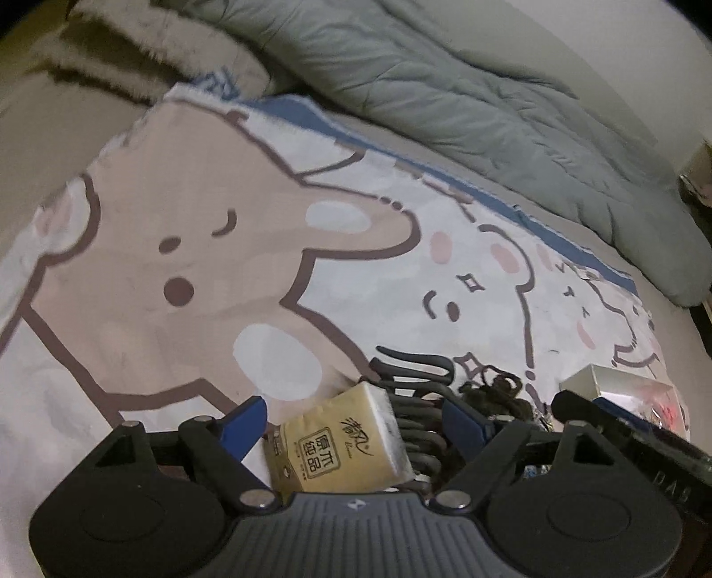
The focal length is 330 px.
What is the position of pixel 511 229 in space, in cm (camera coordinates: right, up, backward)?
(22.7, 13.9, -43.2)

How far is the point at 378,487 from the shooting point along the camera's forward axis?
146 millimetres

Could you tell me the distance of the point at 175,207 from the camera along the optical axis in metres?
0.258

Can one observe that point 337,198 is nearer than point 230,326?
No

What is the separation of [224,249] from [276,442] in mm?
166

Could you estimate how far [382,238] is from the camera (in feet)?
1.069

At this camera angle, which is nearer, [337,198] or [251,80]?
[337,198]

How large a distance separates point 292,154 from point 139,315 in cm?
24.9

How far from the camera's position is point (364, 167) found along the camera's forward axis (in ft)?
1.217

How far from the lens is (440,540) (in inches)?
1.91

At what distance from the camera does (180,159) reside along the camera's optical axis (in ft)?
0.901

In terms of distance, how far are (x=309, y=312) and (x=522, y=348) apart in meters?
0.228

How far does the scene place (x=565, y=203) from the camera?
1.962ft

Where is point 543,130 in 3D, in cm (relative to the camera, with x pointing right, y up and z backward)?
(45.8, 47.4, -61.1)

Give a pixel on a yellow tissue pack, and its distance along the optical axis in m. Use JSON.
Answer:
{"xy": [342, 440], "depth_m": 0.160}

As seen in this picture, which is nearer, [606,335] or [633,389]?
[633,389]

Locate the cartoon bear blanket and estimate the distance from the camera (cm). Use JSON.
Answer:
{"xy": [222, 249], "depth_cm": 25.9}

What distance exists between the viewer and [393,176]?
1.243 ft

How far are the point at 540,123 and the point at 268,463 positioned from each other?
89.6 cm
